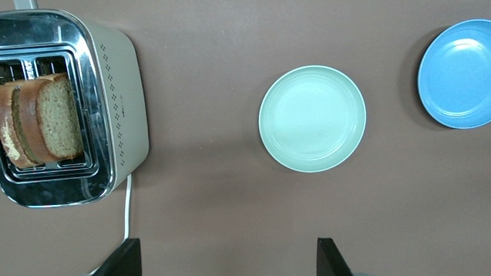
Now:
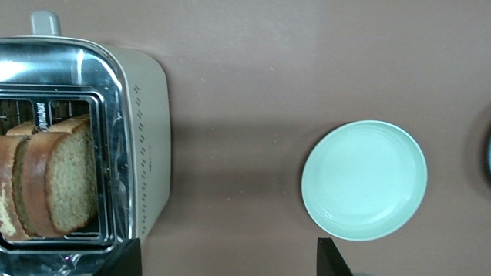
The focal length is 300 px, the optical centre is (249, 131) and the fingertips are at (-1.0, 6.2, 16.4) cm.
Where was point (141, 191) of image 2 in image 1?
[116, 129]
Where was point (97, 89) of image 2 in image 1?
[70, 45]
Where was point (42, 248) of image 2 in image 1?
[43, 177]
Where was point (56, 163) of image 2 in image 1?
[44, 101]
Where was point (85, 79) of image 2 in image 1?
[60, 38]
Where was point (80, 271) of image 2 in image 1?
[74, 194]
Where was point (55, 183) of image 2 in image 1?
[45, 116]
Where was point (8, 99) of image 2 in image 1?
[3, 63]
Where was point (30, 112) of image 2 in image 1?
[21, 73]
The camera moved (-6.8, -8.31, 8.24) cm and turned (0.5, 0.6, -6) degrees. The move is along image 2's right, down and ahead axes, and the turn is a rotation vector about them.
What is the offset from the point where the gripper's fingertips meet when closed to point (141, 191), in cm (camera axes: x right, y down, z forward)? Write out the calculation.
Same point in image 1: (116, 129)
Lens distortion: small
Without the rotation = (116, 129) rotated by (-0.5, -0.6, 6) degrees = (113, 117)
Disparity in y = 117 - 191 = -74 px
Pixels from centre = 117 - 131 = -14 px
Depth = (focal length * move down - pixels from centre * move ahead) / disparity = (300 * (-8.31) - (-14) * 8.24) / (-74) = (-2493 - (-115.36)) / (-74) = -2377.64 / (-74) = 32.1 cm
Right of the camera = (x - centre x) * depth / focal length = (141 - 249) * 32.1 / 300 = -11.6 cm
Down from the camera = (y - centre y) * depth / focal length = (191 - 131) * 32.1 / 300 = 6.4 cm
From the fingertips = (right, down, depth) - fingertips = (-11.6, 6.4, 32.1) - (-1.0, 6.2, 16.4) = (-10.6, 0.2, 15.7) cm
Between the fingers? no
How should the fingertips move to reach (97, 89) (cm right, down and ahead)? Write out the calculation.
Same point in image 1: (70, 45)
Lens distortion: small
Without the rotation = (70, 45) rotated by (-0.5, -0.6, 6) degrees = (76, 29)
Disparity in y = 29 - 89 = -60 px
Pixels from centre = 29 - 131 = -102 px
Depth = (focal length * move down - pixels from centre * move ahead) / disparity = (300 * (-8.31) - (-102) * 8.24) / (-60) = (-2493 - (-840.48)) / (-60) = -1652.52 / (-60) = 27.5 cm
Right of the camera = (x - centre x) * depth / focal length = (97 - 249) * 27.5 / 300 = -13.9 cm
Down from the camera = (y - centre y) * depth / focal length = (89 - 131) * 27.5 / 300 = -3.9 cm
From the fingertips = (right, down, depth) - fingertips = (-13.9, -3.9, 27.5) - (-1.0, 6.2, 16.4) = (-12.9, -10.1, 11.1) cm
Between the fingers? no
